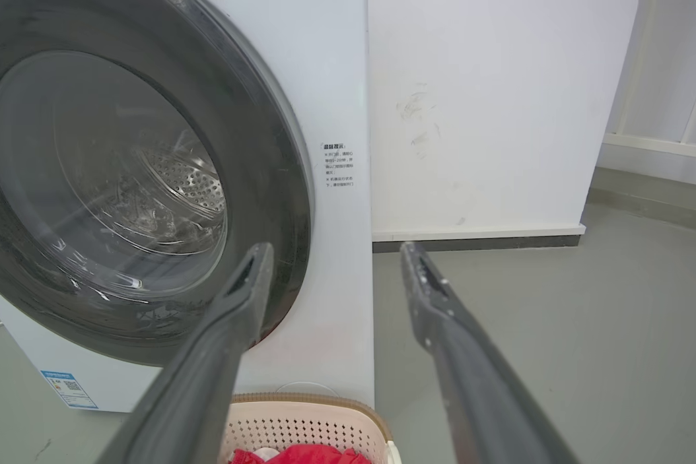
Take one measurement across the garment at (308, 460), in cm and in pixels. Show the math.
Physical size: about 21.1 cm
Edges: (233, 460), (367, 460)
Size in pixels = 367 - 233 = 134 px
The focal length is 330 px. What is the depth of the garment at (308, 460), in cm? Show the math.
Distance from the camera = focal length * physical size / size in pixels = 330 * 21.1 / 134 = 52.0 cm
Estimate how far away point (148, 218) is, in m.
0.47
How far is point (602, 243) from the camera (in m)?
1.00
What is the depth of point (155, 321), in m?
0.45
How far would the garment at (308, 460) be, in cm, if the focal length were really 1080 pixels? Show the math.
Distance from the camera = focal length * physical size / size in pixels = 1080 * 21.1 / 134 = 170.1 cm
